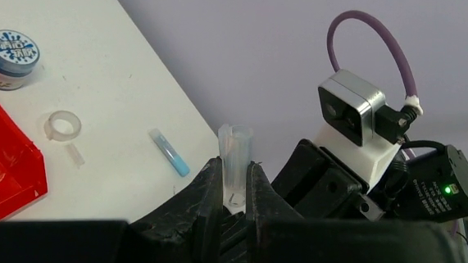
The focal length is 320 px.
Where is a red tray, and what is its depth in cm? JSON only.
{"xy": [15, 174], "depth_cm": 44.6}
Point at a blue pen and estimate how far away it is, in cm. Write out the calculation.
Location: (172, 156)
Opposite edges: (151, 129), (186, 174)
Apparent size = √((186 - 151)² + (174 - 129)²) = 57 px
Real size ≈ 12.0 cm
Depth = focal length · real size / apparent size = 320 · 12.0 / 57 = 67.4 cm
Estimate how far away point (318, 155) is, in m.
0.230
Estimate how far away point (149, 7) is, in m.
0.817
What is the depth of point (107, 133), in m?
0.601
